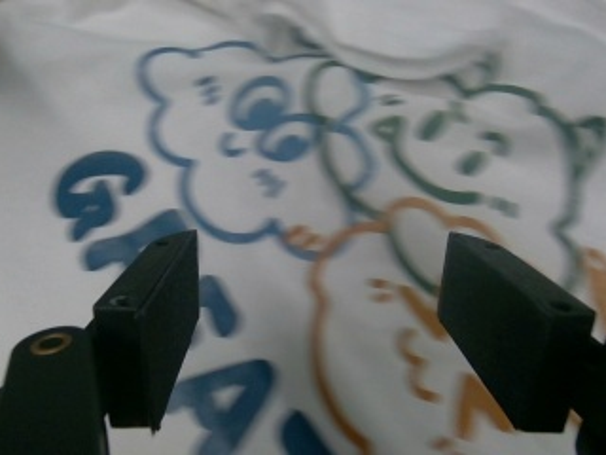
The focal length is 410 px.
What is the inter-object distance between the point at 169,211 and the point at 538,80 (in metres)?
0.158

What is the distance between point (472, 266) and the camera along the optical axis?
0.090 meters

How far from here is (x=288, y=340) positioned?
13.7cm

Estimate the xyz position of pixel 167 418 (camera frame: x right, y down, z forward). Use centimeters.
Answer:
(-4.3, 6.1, 12.9)

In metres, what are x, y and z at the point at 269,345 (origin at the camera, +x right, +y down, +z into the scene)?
(-0.011, 0.039, 0.136)

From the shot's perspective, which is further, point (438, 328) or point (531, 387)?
point (438, 328)

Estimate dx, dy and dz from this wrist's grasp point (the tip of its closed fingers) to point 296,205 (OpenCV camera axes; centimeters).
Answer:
(-0.5, -1.4, 4.0)

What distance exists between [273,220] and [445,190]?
65mm

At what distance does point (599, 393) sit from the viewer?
0.209 ft

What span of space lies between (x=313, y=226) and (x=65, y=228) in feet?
0.310

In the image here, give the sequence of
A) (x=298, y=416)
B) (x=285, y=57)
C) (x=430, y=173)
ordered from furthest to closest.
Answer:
(x=285, y=57), (x=430, y=173), (x=298, y=416)

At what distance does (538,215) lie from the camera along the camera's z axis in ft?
0.503

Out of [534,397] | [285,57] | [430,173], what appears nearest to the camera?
[534,397]

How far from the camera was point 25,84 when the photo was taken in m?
0.176

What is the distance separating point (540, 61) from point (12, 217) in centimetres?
22.4

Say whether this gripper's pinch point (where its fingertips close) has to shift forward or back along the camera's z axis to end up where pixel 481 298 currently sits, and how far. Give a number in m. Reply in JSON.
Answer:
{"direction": "back", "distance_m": 0.026}

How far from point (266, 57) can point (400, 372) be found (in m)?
0.137

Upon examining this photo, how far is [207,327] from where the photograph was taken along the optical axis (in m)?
0.138

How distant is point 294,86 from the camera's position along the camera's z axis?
0.569 feet

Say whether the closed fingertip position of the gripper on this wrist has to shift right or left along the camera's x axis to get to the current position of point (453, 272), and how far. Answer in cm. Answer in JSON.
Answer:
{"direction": "right", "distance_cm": 3.2}

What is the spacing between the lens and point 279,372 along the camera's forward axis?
13.4 centimetres

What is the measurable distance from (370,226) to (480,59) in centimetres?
9.1

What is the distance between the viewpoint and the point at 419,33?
0.600ft

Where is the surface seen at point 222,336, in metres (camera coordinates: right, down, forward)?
(-0.027, 0.037, 0.137)

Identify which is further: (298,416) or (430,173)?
(430,173)

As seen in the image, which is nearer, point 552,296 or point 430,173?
point 552,296

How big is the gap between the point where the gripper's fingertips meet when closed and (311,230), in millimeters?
37
